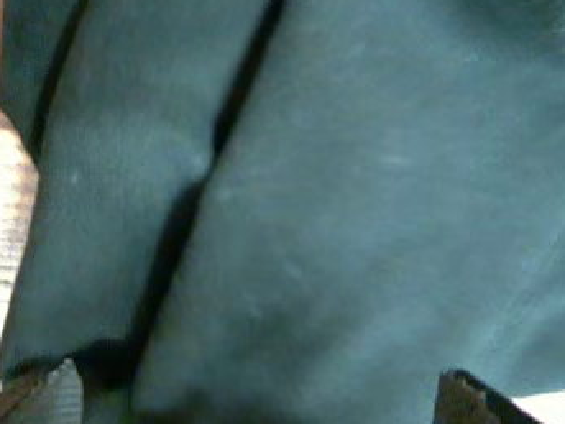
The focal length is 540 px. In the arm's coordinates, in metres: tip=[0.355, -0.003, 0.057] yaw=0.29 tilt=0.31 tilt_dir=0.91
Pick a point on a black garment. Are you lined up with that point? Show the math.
Black garment: pixel (399, 119)
Spot straight below the gripper: (219, 300)
Offset right in the image ≈ 0.048 m
Offset up in the image ≈ 0.042 m
Image right, in the arm's axes = (cos(yaw), sin(yaw)) = (cos(0.29), sin(0.29)) = (0.958, 0.286)
Image up, in the arm's axes = (-sin(yaw), cos(yaw)) = (-0.286, 0.958)
Move = offset right × image right + offset up × image up = 0.048 × (0.958, 0.286) + 0.042 × (-0.286, 0.958) = (0.034, 0.054) m
Target = tip + move = (0.355, -0.003) + (0.034, 0.054) = (0.389, 0.051) m
Length of the move = √(0.034² + 0.054²) = 0.064 m
Lined up (within 0.02 m)? 0.064 ≥ 0.02, so no
